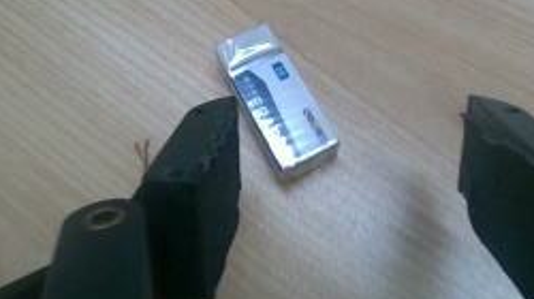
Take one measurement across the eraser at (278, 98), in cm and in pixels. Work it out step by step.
Actual span: about 1.7 cm
Edges: (249, 114), (303, 85)
Span in pixels = sqrt((303 - 249)^2 + (114 - 85)^2) = 61 px
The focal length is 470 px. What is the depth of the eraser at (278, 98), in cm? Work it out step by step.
Distance = focal length * actual span / span in pixels = 470 * 1.7 / 61 = 13.1 cm
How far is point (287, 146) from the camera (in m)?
0.121
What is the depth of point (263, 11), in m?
0.152
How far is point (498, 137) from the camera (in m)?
0.084
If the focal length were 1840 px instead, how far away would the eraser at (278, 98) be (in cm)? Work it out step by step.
Distance = focal length * actual span / span in pixels = 1840 * 1.7 / 61 = 51.3 cm
